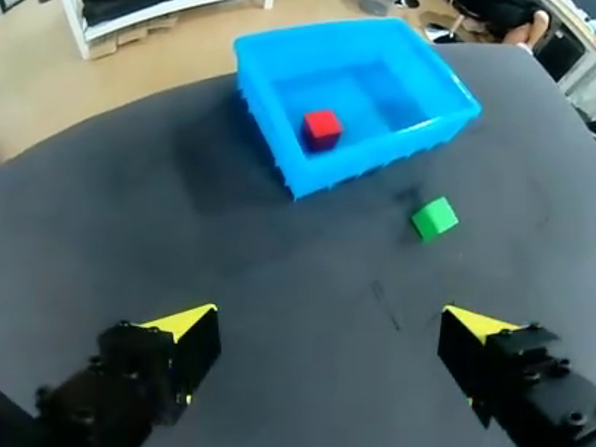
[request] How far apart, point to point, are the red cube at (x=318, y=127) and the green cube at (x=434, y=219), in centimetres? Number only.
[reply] 14.1
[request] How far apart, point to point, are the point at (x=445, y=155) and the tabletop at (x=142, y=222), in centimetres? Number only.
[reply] 34.3
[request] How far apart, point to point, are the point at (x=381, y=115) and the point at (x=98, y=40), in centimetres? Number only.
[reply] 174.2
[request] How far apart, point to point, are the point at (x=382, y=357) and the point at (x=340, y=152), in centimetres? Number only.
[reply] 18.0
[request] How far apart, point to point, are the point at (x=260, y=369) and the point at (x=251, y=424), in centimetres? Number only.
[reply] 5.1
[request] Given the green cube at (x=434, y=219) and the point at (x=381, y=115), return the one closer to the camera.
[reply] green cube at (x=434, y=219)
